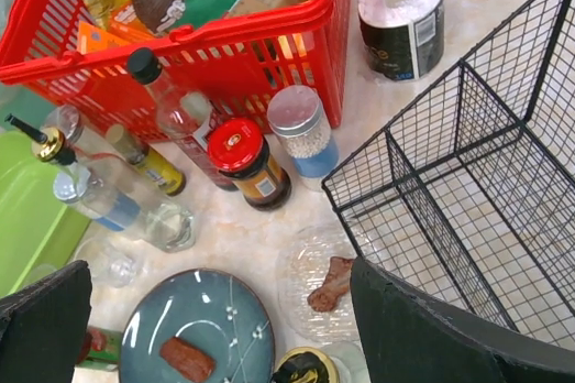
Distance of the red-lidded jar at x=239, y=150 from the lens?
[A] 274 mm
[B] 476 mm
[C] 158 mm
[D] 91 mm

B

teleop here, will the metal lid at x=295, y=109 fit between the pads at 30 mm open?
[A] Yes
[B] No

B

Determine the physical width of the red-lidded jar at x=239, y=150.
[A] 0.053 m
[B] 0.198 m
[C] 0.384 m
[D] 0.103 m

A

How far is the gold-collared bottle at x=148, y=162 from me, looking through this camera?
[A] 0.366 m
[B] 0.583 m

B

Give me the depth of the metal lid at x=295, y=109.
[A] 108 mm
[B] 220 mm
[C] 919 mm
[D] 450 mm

D

